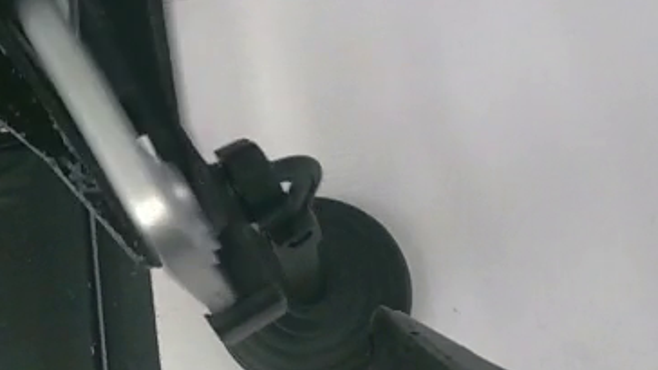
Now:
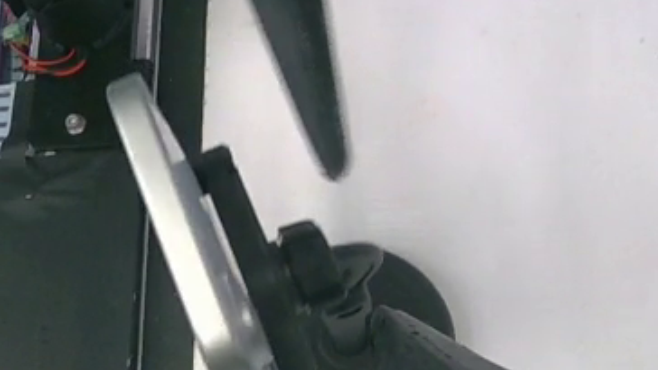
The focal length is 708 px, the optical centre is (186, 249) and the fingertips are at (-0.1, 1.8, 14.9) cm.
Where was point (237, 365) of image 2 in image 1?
[182, 242]
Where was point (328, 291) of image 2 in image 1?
[271, 200]
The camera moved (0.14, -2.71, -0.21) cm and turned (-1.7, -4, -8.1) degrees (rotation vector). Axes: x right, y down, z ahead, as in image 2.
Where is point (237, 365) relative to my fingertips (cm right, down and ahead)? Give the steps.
Same point in image 1: (182, 242)
Lens distortion: small
With the camera's turn undone = (182, 242) rotated by (1.7, 4, 8.1) degrees = (234, 224)
Parallax in y = 224 − 365 = -141 px
Pixels from centre = 224 − 249 = -25 px
Depth = (focal length × move down − pixels from centre × move ahead) ÷ parallax = (708 × (-2.71) − (-25) × (-0.21)) ÷ (-141) = (-1918.68 − 5.25) ÷ (-141) = -1923.93 ÷ (-141) = 13.6 cm
Right of the camera = (x − centre x) × depth ÷ focal length = (237 − 186) × 13.6 ÷ 708 = 1.0 cm
Down from the camera = (y − centre y) × depth ÷ focal length = (365 − 249) × 13.6 ÷ 708 = 2.2 cm
Offset = (right, down, depth) − fingertips = (1.0, 2.2, 13.6) − (-0.1, 1.8, 14.9) = (1.1, 0.4, -1.3) cm
Between the fingers? yes
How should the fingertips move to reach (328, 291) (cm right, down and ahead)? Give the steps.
Same point in image 1: (271, 200)
Lens distortion: small
With the camera's turn undone = (271, 200) rotated by (1.7, 4, 8.1) degrees = (329, 194)
Parallax in y = 194 − 291 = -97 px
Pixels from centre = 194 − 249 = -55 px
Depth = (focal length × move down − pixels from centre × move ahead) ÷ parallax = (708 × (-2.71) − (-55) × (-0.21)) ÷ (-97) = (-1918.68 − 11.55) ÷ (-97) = -1930.23 ÷ (-97) = 19.9 cm
Right of the camera = (x − centre x) × depth ÷ focal length = (328 − 186) × 19.9 ÷ 708 = 4.0 cm
Down from the camera = (y − centre y) × depth ÷ focal length = (291 − 249) × 19.9 ÷ 708 = 1.2 cm
Offset = (right, down, depth) − fingertips = (4.0, 1.2, 19.9) − (-0.1, 1.8, 14.9) = (4.1, -0.6, 5.0) cm
Between the fingers? no
